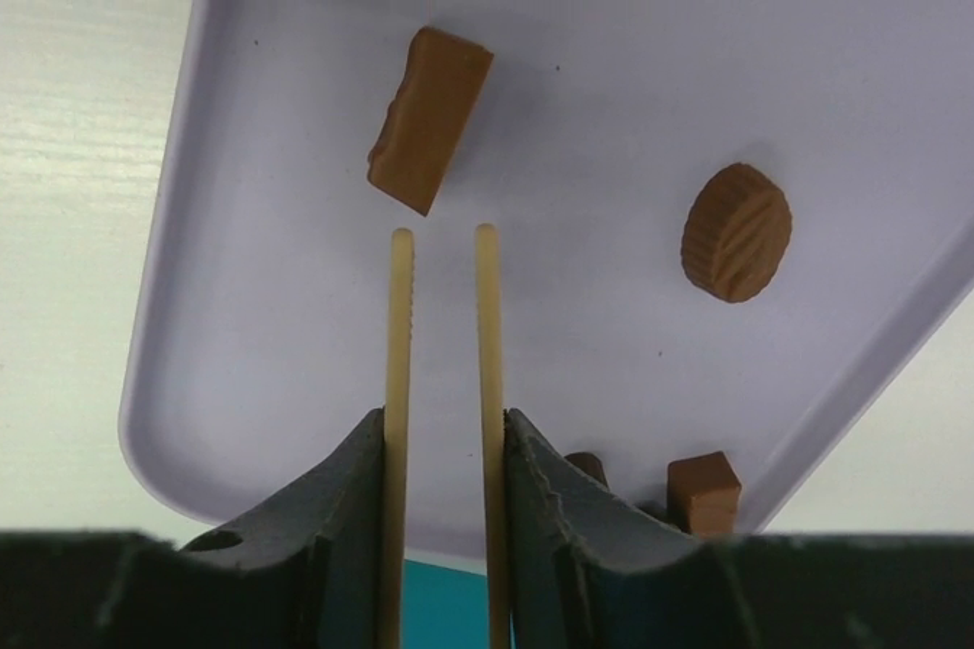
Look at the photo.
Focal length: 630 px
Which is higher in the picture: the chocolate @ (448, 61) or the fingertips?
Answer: the chocolate @ (448, 61)
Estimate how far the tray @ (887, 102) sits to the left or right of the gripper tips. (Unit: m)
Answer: 0.116 m right
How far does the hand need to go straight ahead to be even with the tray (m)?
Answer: around 0.071 m
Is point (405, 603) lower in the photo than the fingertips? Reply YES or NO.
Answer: YES
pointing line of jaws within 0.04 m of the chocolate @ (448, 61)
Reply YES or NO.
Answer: NO
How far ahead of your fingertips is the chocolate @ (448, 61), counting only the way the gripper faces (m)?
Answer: around 0.048 m
